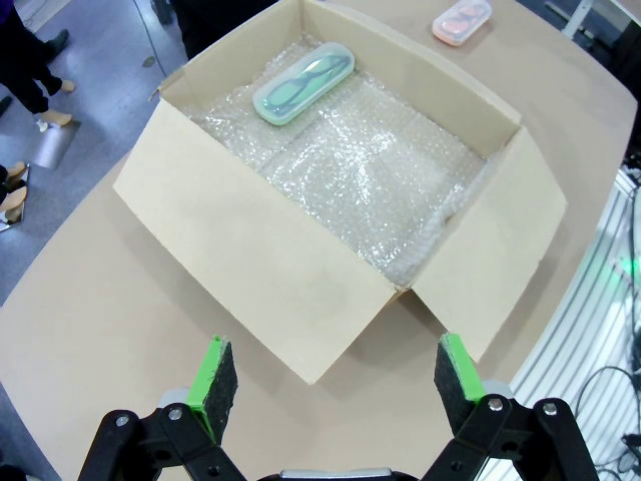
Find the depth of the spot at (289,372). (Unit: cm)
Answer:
39
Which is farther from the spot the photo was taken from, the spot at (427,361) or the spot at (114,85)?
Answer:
spot at (114,85)
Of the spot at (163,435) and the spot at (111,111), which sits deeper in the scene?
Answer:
spot at (111,111)
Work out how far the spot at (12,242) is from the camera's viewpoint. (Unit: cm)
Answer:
138
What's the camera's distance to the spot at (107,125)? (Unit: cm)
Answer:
155
